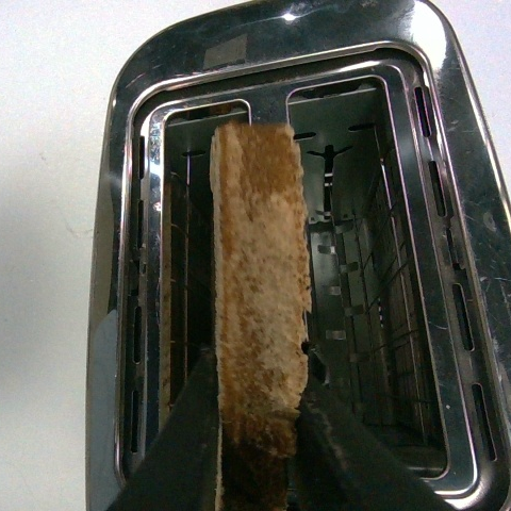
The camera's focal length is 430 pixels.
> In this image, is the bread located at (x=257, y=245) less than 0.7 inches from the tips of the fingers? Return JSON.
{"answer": false}
